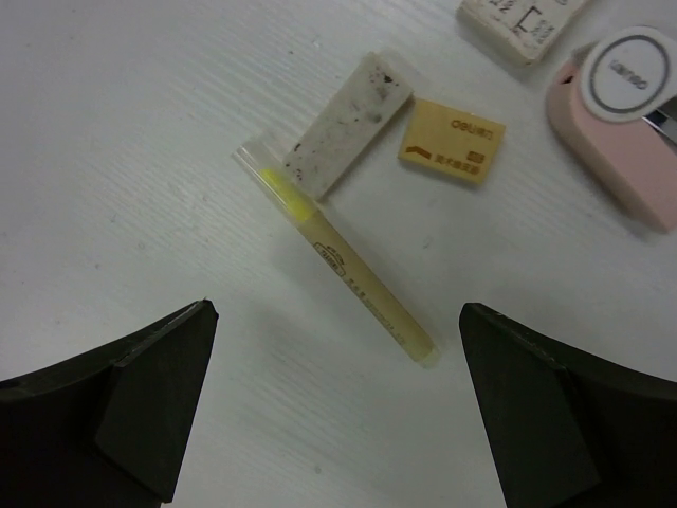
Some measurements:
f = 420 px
Need depth of the yellow eraser from the camera. (in inches) No need to be exact.
=> The depth is 6 inches.
Teleop check — nudging the hand 2 inches forward, would it still be short of the pink stapler? (yes/no)
=> No.
does the gripper need to shift right to line up with the pink stapler
(yes/no)
=> Yes.
